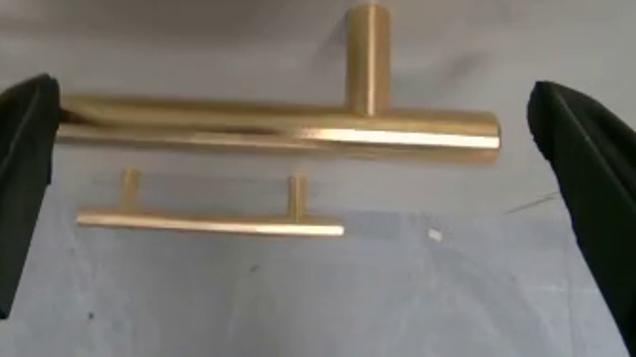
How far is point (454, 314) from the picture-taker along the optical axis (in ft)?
1.77

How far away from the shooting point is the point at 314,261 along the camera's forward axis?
54.3cm

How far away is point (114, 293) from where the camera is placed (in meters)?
0.53

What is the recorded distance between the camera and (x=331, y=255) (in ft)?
1.78

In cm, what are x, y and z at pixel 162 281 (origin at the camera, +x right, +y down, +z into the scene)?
(-13.4, 8.8, 53.2)

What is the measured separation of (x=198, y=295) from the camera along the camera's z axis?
53.3 cm

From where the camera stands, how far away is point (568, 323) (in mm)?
549

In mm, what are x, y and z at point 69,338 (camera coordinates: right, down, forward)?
(-209, 134, 518)

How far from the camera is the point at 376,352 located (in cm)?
53.1

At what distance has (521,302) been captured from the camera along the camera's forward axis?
54.9cm

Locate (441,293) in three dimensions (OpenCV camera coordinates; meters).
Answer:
(0.101, 0.094, 0.544)

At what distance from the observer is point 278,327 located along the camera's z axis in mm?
529
